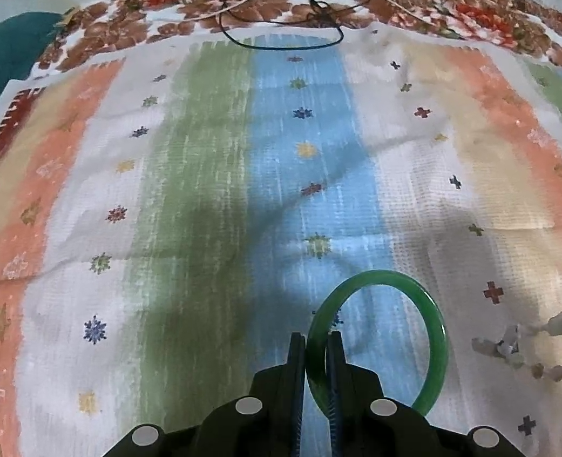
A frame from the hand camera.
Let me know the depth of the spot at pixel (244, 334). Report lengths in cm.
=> 23.0
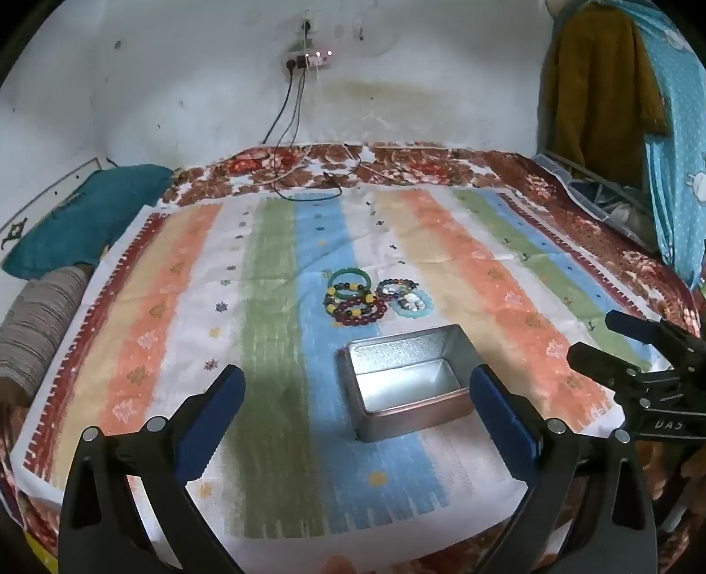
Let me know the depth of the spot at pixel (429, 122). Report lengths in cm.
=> 100.7
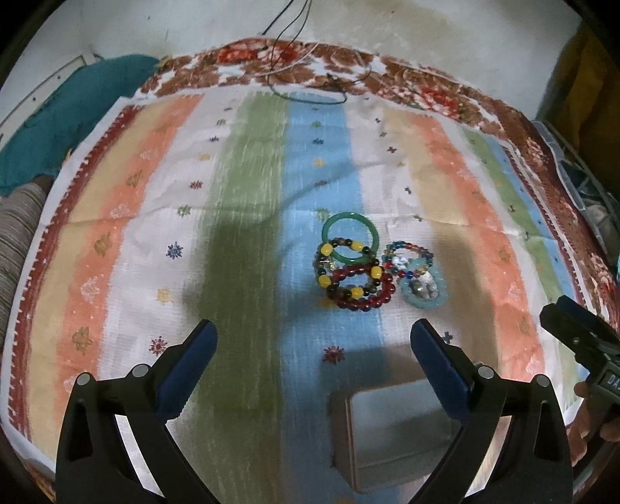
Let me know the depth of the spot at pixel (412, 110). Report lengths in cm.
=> 54.8
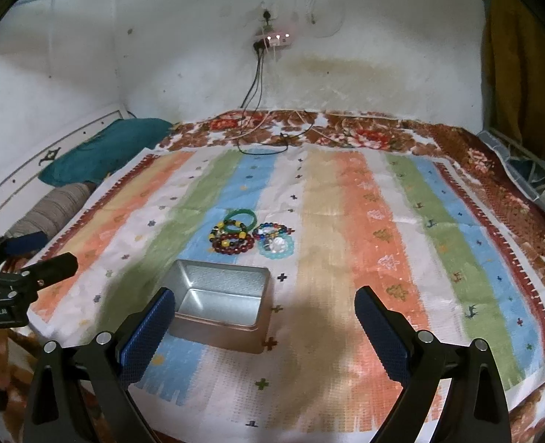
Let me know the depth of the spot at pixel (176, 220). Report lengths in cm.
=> 50.2
